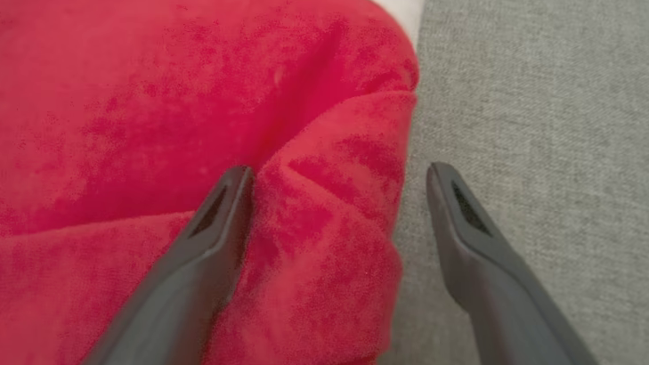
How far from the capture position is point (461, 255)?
0.279 feet

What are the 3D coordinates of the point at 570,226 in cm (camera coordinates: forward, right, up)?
(11.2, 6.5, -1.2)

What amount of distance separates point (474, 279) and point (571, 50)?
10.9cm

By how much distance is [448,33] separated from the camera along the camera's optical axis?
15.5 cm

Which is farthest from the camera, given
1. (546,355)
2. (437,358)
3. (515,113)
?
(515,113)

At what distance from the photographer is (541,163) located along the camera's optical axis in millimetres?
123

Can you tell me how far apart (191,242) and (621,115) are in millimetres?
130

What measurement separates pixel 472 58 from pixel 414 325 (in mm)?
93

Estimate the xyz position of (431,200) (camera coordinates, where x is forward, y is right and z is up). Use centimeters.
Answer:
(10.5, 2.6, -0.4)

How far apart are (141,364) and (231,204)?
0.123ft

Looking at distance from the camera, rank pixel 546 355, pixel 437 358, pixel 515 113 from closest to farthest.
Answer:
pixel 546 355 < pixel 437 358 < pixel 515 113

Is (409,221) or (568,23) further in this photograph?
(568,23)

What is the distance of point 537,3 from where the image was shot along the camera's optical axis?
0.161m

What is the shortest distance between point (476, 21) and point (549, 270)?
3.79 inches

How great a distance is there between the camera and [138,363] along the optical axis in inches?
2.59

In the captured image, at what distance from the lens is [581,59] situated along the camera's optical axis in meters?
0.143

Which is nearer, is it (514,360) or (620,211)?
(514,360)

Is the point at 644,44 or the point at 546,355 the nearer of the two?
the point at 546,355

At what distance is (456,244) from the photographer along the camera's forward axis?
0.285 feet

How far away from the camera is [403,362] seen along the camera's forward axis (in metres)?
0.100

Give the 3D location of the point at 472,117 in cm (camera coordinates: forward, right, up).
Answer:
(13.3, 4.6, 2.1)

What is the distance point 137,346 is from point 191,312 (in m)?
0.011

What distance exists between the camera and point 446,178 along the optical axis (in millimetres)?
104
